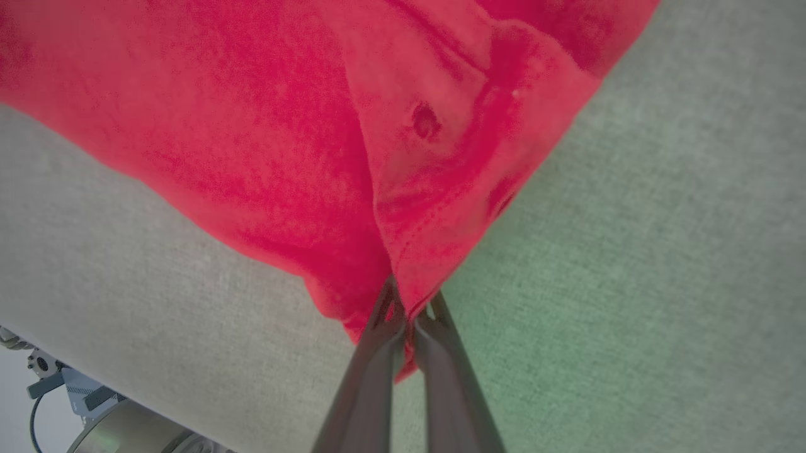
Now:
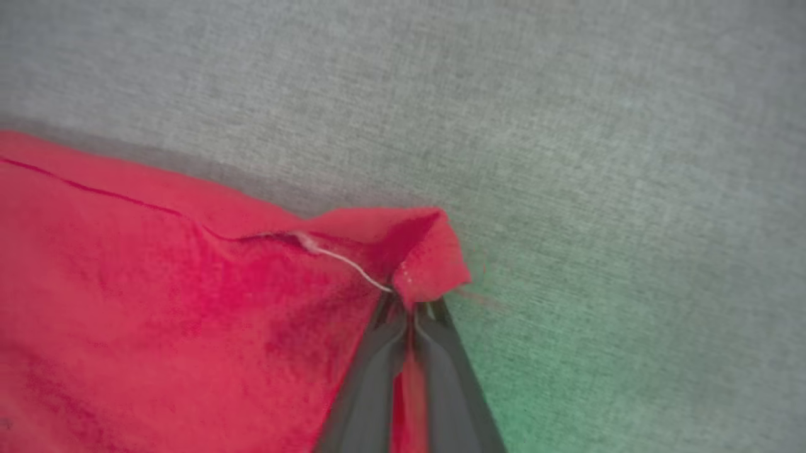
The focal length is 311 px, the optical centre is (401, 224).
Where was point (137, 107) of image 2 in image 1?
out of view
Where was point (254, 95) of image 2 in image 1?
out of view
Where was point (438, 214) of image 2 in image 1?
moved
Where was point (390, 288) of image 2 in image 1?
moved
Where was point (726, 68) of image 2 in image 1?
out of view
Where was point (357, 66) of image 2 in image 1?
out of view
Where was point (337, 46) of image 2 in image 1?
out of view
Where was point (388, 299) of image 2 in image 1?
on the gripper
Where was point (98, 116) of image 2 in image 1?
out of view
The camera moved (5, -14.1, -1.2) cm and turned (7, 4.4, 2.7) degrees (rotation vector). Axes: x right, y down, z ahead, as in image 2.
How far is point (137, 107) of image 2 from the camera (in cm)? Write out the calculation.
Same point in image 1: out of view, so can't triangulate
Depth: about 10.3 cm
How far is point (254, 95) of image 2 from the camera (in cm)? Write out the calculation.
Same point in image 1: out of view, so can't triangulate
Depth: about 10.1 cm
